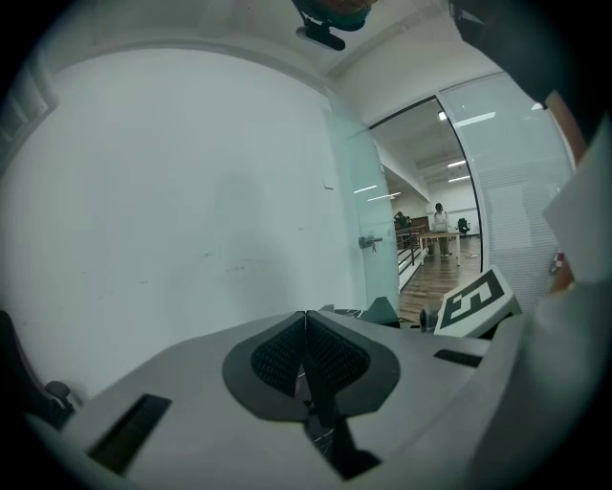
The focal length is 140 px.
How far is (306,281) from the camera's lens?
0.800 meters

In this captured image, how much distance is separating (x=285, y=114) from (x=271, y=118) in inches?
5.51

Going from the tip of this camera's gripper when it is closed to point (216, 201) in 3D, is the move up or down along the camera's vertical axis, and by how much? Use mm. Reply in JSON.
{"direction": "up", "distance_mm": 229}

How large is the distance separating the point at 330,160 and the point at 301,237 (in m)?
0.671

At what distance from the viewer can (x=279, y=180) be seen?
2.399 feet

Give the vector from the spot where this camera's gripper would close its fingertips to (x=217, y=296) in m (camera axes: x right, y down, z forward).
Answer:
(-0.369, 0.164, 0.409)

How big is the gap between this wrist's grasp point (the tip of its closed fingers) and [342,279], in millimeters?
953

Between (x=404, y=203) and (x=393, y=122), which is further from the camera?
(x=404, y=203)

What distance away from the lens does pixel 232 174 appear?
0.579 meters

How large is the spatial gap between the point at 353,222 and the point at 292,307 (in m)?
0.791

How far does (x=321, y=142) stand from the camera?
3.148ft

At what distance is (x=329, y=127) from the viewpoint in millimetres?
1040

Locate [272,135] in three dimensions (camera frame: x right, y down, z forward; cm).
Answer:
(-19.3, -62.2, 70.6)

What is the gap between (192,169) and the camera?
470mm

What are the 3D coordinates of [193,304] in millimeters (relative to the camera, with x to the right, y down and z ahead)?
(-438, 241, 456)

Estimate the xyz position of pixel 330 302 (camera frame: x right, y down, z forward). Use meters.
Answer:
(0.164, 0.396, 0.908)

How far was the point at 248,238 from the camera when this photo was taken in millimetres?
618

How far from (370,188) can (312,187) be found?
628 mm

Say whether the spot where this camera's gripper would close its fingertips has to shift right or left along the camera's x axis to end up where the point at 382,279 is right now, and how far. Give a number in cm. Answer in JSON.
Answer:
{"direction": "right", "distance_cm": 62.2}

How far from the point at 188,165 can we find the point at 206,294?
0.538m

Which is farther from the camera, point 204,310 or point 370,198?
point 370,198

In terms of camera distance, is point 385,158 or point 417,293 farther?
point 385,158

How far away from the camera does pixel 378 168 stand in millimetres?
1350

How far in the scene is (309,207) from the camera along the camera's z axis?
848 mm

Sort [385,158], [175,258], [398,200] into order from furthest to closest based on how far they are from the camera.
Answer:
[398,200] → [385,158] → [175,258]

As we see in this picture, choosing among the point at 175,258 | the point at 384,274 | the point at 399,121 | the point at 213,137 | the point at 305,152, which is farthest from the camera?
the point at 399,121

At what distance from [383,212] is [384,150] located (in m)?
1.735
